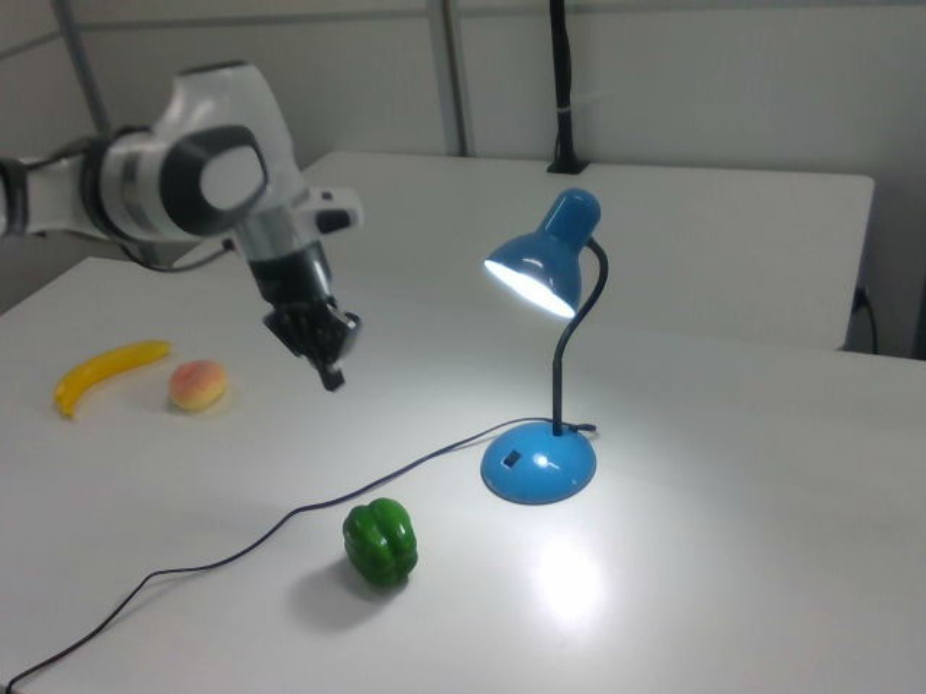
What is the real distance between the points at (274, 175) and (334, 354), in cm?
20.0
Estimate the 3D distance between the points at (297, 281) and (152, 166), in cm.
19.1
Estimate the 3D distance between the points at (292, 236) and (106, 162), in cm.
17.5
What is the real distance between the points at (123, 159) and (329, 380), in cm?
32.2
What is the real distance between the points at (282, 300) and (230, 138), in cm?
18.1
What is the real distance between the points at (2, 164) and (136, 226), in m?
0.110
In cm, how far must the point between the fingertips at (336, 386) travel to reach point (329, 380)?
2.1
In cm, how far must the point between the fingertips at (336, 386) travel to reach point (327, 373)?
2.8
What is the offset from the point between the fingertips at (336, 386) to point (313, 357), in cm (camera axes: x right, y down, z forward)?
-2.0, -3.2, -3.0
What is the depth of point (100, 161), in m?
0.744
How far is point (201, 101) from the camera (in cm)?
74.6
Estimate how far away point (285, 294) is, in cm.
86.4
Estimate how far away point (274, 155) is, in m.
0.800
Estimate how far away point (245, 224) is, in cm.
82.0
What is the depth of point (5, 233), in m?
0.699
